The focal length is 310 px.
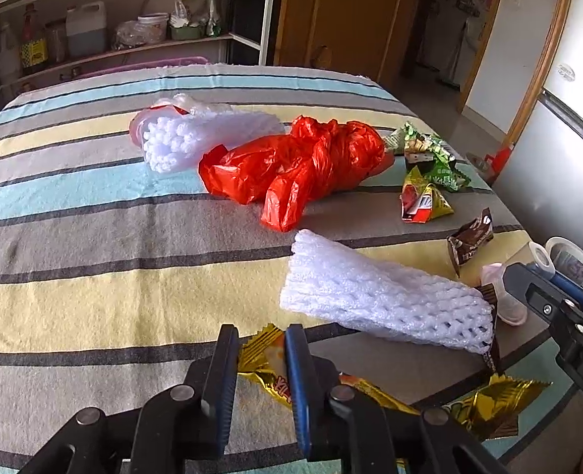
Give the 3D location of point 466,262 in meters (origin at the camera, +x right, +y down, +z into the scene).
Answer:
(0.120, 0.016, 0.188)

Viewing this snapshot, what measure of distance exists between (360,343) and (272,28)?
1.302 m

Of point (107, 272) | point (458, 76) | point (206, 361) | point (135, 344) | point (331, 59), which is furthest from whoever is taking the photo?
point (458, 76)

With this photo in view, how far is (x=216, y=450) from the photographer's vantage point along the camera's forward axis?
0.061m

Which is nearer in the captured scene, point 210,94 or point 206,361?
point 206,361

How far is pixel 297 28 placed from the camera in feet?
3.532

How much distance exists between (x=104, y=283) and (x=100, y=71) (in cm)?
115.7

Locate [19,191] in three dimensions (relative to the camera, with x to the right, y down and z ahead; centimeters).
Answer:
(-21.2, -4.0, 17.2)

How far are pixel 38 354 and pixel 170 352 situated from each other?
69 millimetres

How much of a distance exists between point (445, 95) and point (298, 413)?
11.045ft

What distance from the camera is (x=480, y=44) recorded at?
1840mm

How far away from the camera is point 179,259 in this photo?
0.522 feet

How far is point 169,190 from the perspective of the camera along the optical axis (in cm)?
19.4

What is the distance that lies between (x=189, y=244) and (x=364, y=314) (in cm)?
10.2

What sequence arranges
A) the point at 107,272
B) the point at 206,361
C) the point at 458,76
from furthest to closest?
the point at 458,76 > the point at 107,272 > the point at 206,361

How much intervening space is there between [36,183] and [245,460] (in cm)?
23.9

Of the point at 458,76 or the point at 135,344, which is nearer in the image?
the point at 135,344

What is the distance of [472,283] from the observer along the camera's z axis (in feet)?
0.605

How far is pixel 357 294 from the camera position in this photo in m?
0.124

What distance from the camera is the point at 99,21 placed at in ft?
2.507

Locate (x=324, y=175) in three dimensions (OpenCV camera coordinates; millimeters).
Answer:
(20, -36, 183)

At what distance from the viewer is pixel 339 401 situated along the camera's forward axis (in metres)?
0.073
